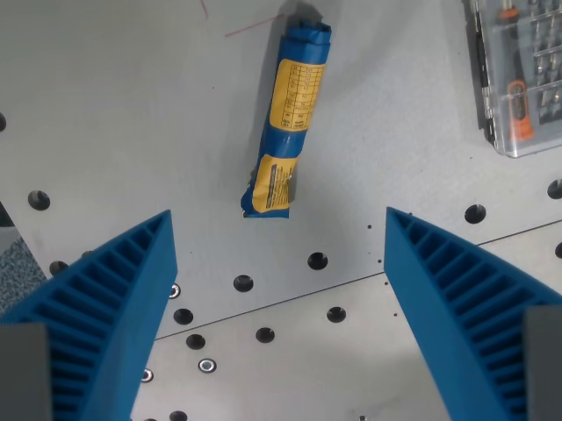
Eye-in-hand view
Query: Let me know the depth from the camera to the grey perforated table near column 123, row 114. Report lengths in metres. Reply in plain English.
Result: Its depth is about 0.413 m.
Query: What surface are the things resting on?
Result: A grey tabletop with round holes
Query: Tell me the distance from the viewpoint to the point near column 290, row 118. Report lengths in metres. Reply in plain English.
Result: Depth: 0.383 m.
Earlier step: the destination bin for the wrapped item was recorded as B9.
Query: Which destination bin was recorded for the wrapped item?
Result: Bin B9
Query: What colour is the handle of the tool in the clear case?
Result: Orange
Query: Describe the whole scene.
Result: A long, wrapped blue and yellow item lies on a pale grey tabletop dotted with round holes. A clear case holding an orange-handled tool and small metal pieces is partly in view at the top right. Two blue gripper fingers reach in from the lower left and lower right.
